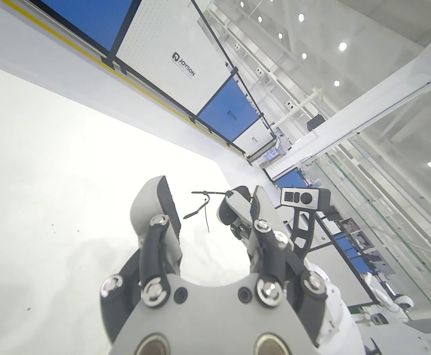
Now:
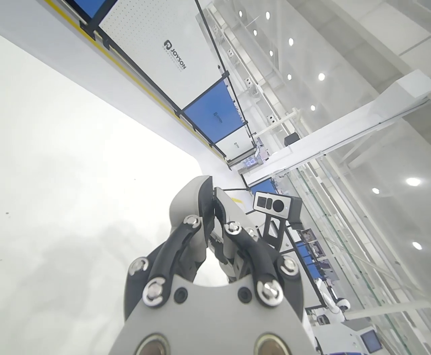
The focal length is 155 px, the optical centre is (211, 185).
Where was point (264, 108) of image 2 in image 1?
[280, 95]
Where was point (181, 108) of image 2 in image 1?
[195, 113]
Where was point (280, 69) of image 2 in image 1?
[293, 50]
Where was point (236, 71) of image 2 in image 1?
[245, 63]
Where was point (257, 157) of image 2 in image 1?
[278, 148]
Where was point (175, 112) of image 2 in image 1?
[190, 118]
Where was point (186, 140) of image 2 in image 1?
[204, 142]
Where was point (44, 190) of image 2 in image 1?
[96, 210]
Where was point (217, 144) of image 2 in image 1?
[234, 142]
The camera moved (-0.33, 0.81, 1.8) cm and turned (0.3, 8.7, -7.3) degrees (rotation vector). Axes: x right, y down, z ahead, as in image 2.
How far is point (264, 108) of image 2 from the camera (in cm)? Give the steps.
Same point in image 1: (280, 95)
Lens distortion: small
With the camera's turn undone = (280, 95) rotated by (-0.3, -8.7, 7.3) degrees = (263, 109)
Disparity in x = 263 - 264 = -1 px, too small to triangulate
Depth by eye ≈ 445.2 cm
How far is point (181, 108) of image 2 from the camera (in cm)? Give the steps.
Same point in image 1: (195, 113)
Lens distortion: small
With the camera's turn undone = (195, 113) rotated by (-0.3, -8.7, 7.3) degrees = (180, 109)
Disparity in x = 180 - 181 = -1 px, too small to triangulate
Depth by eye ≈ 215.1 cm
